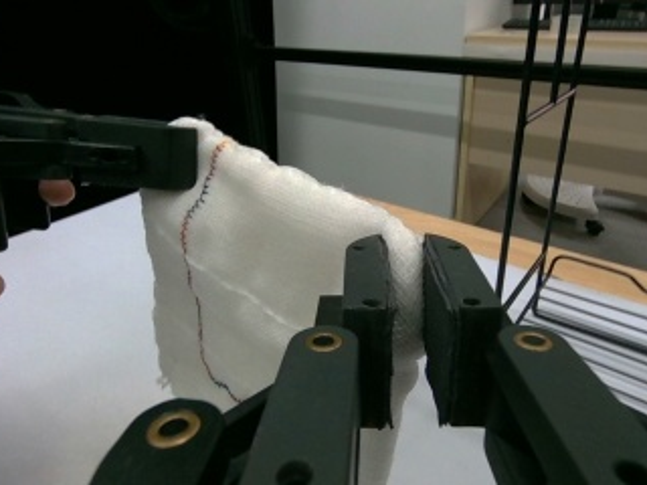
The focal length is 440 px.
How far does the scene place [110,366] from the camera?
359 millimetres

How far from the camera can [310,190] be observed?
0.133 meters

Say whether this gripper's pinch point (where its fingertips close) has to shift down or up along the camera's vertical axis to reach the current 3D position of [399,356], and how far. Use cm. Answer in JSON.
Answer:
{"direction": "down", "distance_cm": 1.9}

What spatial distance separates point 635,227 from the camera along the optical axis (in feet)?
5.480

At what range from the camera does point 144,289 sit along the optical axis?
449 millimetres

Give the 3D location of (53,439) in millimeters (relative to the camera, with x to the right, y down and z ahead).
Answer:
(-175, 129, 303)

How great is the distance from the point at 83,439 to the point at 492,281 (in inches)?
13.71

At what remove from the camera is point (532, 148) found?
138.4 centimetres

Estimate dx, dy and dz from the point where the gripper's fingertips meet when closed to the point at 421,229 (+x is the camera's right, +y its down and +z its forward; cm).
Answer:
(10.8, -2.4, 44.8)

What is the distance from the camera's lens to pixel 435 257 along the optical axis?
95mm

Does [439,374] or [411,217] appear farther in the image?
[411,217]

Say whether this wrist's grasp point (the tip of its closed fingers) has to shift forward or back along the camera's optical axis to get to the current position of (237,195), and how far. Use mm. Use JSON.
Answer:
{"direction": "forward", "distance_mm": 48}

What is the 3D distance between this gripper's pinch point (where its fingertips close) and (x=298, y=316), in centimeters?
3.9

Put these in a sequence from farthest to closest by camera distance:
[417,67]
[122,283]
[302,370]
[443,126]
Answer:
[443,126]
[417,67]
[122,283]
[302,370]

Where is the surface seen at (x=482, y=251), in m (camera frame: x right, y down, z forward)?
(0.186, 0.011, 0.498)

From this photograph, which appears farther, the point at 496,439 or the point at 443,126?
the point at 443,126

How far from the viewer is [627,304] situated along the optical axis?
36.8 cm

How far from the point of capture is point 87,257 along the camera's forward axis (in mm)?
514

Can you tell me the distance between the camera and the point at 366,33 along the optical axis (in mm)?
1538

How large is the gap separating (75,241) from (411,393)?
0.446m

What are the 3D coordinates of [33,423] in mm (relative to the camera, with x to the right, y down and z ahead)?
(-195, 123, 316)

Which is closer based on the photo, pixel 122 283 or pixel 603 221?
pixel 122 283

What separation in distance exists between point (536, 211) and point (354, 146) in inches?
33.81

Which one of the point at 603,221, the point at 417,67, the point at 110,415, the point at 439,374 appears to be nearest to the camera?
the point at 439,374

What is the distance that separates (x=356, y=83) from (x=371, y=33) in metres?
0.187

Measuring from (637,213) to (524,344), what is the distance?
2159mm

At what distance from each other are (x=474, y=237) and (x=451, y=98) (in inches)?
41.58
